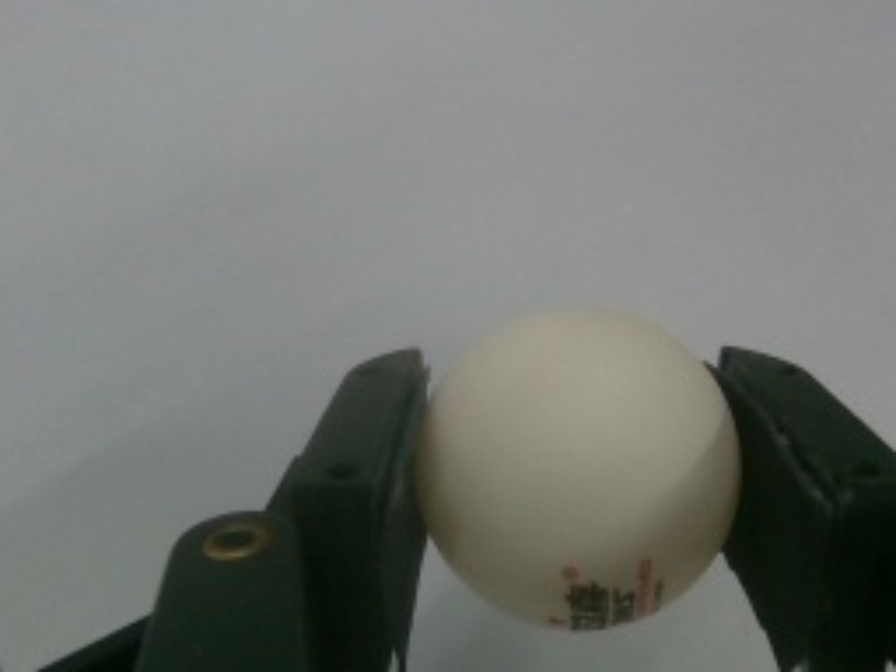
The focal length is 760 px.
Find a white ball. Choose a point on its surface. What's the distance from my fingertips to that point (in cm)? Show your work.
Where the fingertips would meet: at (562, 414), depth ≈ 11.4 cm
White ball: at (575, 460), depth ≈ 6.6 cm
Ahead = object depth - fingertip depth = 6.6 - 11.4 = -4.8 cm
Right of the fingertips ≈ -0.3 cm
Down from the fingertips ≈ 0.1 cm
Total distance = √(ahead² + right² + down²) = √((-4.8)² + (-0.3)² + 0.1²) = 4.8 cm
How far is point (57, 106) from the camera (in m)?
0.193
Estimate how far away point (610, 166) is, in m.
0.226
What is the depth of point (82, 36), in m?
0.208
